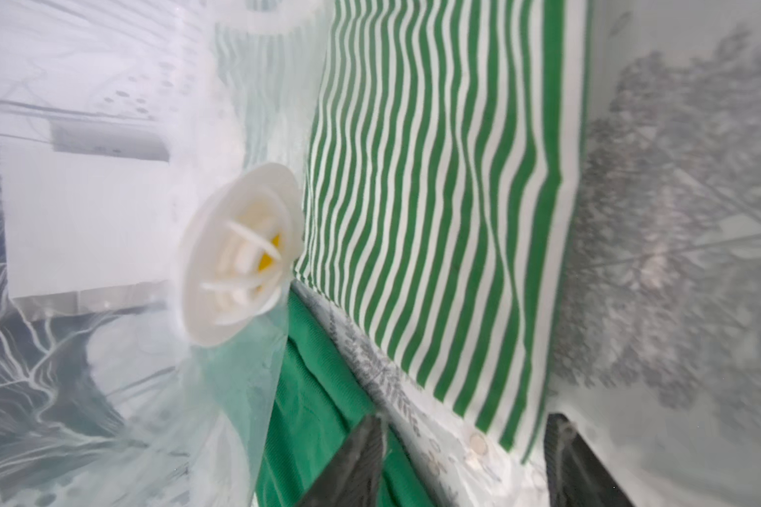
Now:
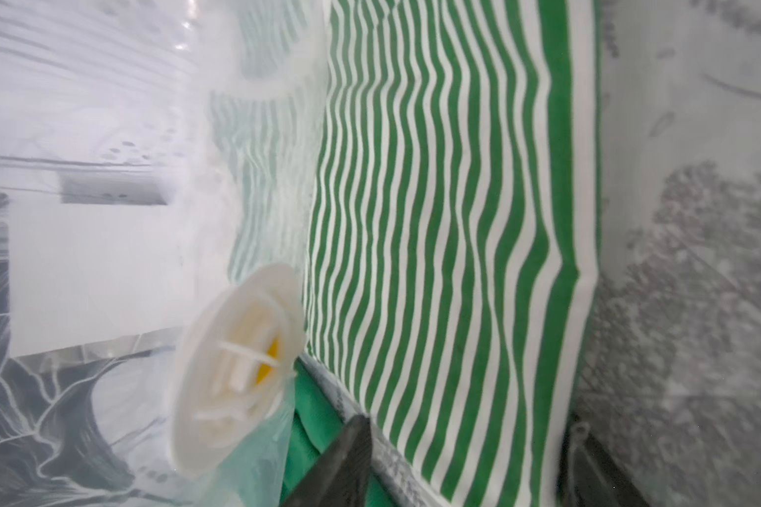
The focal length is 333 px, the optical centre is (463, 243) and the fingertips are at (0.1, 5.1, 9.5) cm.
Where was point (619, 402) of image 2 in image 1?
[576, 274]
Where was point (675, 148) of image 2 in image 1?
[630, 43]
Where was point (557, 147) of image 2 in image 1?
[550, 49]
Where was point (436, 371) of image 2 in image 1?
[434, 288]
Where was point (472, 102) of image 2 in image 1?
[473, 20]
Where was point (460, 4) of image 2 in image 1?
out of view
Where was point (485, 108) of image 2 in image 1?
[484, 25]
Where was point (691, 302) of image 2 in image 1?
[636, 176]
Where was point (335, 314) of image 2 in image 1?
[337, 244]
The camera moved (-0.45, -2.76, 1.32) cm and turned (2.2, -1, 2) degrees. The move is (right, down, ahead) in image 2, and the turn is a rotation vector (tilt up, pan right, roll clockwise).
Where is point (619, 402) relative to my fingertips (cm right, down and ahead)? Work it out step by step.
Same point in image 1: (576, 274)
Lens distortion: small
Corrected for the turn = (576, 274) rotated by (-2.2, 1, -2) degrees = (584, 283)
Shift in y = 283 - 402 = -119 px
Pixels from centre = 283 - 243 = 40 px
Depth = (focal length * move down - pixels from centre * move ahead) / shift = (333 * (-2.76) - 40 * 1.32) / (-119) = (-919.08 - 52.8) / (-119) = -971.88 / (-119) = 8.2 cm
Right of the camera ~ 3.8 cm
Down from the camera ~ 3.6 cm
From the fingertips = (right, down, depth) - fingertips = (3.8, 3.6, 8.2) - (0.1, 5.1, 9.5) = (3.7, -1.5, -1.3) cm
Between the fingers? no
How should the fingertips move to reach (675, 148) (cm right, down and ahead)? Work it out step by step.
Same point in image 1: (630, 43)
Lens distortion: small, but non-square pixels can throw off triangulation
Depth by eye ~ 7.7 cm
Right of the camera = (x - centre x) * depth / focal length = (675 - 463) * 7.7 / 333 = 4.9 cm
Down from the camera = (y - centre y) * depth / focal length = (148 - 243) * 7.7 / 333 = -2.2 cm
From the fingertips = (right, down, depth) - fingertips = (4.9, -2.2, 7.7) - (0.1, 5.1, 9.5) = (4.8, -7.3, -1.8) cm
Between the fingers? no
